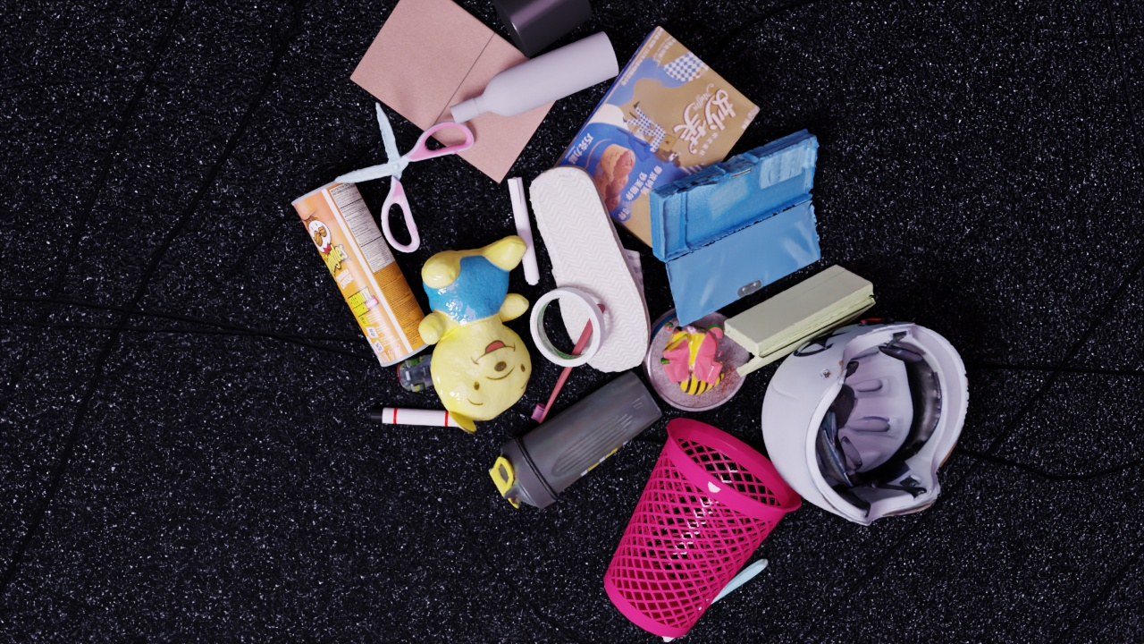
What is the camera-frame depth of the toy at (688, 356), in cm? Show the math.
Edges: (691, 325), (691, 395)
Physical size parallel to the image plane ≈ 8.5 cm
Apparent size = 395 − 325 = 70 px
Focal length ≈ 820 px
Depth = focal length × physical size ÷ apparent size = 820 × 8.5 ÷ 70 = 99.6 cm
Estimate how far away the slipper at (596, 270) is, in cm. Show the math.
Edges: (587, 173), (591, 367)
Physical size parallel to the image plane ≈ 23.2 cm
Apparent size = √((591 − 587)² + (367 − 173)²) = 194 px
Depth = focal length × physical size ÷ apparent size = 820 × 23.2 ÷ 194 = 98.1 cm
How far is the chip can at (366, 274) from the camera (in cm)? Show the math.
Edges: (320, 187), (412, 356)
Physical size parallel to the image plane ≈ 22.6 cm
Apparent size = √((412 − 320)² + (356 − 187)²) = 192 px
Depth = focal length × physical size ÷ apparent size = 820 × 22.6 ÷ 192 = 96.5 cm
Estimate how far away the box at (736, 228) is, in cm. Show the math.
Edges: (652, 248), (813, 182)
Physical size parallel to the image plane ≈ 20.9 cm
Apparent size = √((813 − 652)² + (248 − 182)²) = 174 px
Depth = focal length × physical size ÷ apparent size = 820 × 20.9 ÷ 174 = 98.5 cm
